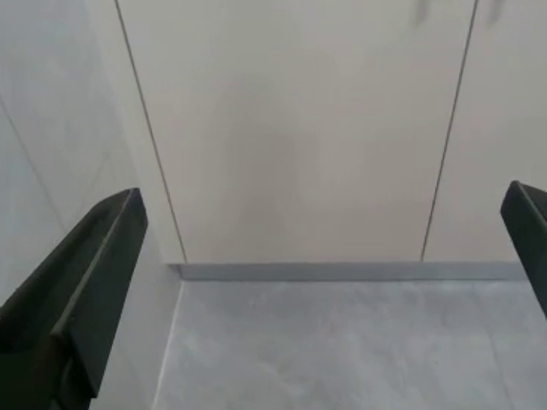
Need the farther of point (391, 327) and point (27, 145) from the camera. point (391, 327)
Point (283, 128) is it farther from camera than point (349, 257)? No.
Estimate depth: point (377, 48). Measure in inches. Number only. 22.2
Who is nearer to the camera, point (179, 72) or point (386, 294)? point (179, 72)
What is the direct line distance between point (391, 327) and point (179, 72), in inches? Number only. 21.4
